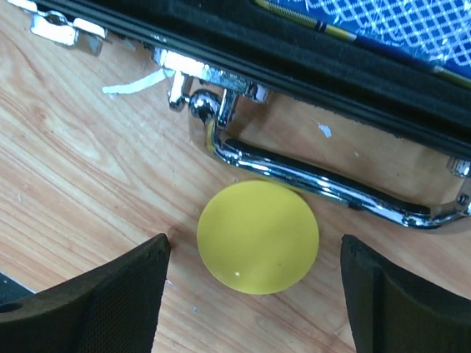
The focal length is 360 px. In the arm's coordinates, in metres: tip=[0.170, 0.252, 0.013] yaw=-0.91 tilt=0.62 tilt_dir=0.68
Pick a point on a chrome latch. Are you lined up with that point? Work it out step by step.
Chrome latch: at (73, 32)
Spot straight below the gripper: (255, 244)
Gap right in the picture ≈ -0.047 m
Gap up in the picture ≈ 0.075 m
Picture right, in the arm's axes = (cos(yaw), sin(yaw)) = (cos(-0.91), sin(-0.91)) = (0.614, -0.790)
Picture up, in the arm's axes = (-sin(yaw), cos(yaw)) = (0.790, 0.614)
Move = gap right × picture right + gap up × picture up = -0.047 × (0.614, -0.790) + 0.075 × (0.790, 0.614) = (0.030, 0.083) m
New position = tip + move = (0.170, 0.252) + (0.030, 0.083) = (0.200, 0.335) m
Length of the move = √(0.030² + 0.083²) = 0.088 m
Lined up (within 0.02 m)? 0.088 ≥ 0.02, so no
